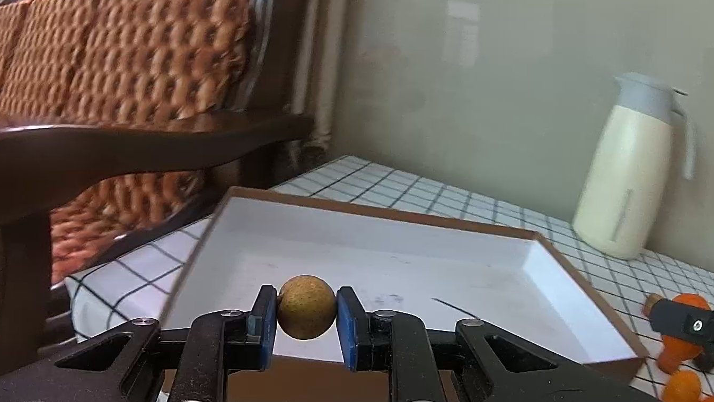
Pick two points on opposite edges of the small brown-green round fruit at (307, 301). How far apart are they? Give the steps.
True span ≈ 2.2 cm
Endpoints: (307, 275), (307, 340)
Span in the image = 340 - 275 = 65 px
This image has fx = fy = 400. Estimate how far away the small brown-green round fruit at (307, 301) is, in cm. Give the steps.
Distance from the camera = focal length · true span / span in the image = 400 · 2.2 / 65 = 13.5 cm
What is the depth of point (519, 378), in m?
0.065
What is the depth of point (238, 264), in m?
0.330
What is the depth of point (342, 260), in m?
0.363
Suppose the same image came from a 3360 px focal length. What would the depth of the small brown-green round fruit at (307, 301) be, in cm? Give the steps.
Distance from the camera = focal length · true span / span in the image = 3360 · 2.2 / 65 = 113.7 cm
